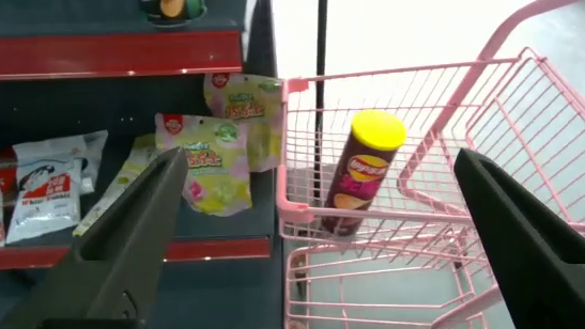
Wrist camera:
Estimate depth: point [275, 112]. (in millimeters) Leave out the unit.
703

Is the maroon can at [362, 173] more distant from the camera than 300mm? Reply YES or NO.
YES

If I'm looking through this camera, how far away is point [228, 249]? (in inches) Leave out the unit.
26.8

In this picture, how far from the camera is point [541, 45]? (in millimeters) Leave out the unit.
2173

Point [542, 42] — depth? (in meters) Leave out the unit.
2.210

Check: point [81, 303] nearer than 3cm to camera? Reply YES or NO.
NO

